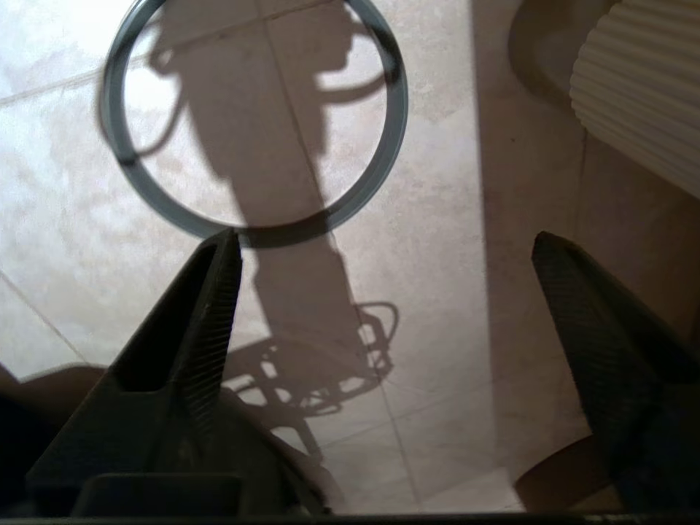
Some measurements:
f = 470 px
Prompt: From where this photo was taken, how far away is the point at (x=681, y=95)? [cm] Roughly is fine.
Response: 28 cm

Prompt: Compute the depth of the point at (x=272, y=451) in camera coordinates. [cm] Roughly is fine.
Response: 71 cm

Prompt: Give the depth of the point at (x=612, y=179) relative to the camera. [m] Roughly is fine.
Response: 0.57 m

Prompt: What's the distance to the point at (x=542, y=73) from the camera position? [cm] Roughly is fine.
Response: 41 cm

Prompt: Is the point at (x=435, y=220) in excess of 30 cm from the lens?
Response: yes

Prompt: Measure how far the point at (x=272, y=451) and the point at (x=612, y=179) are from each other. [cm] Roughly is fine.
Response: 60 cm

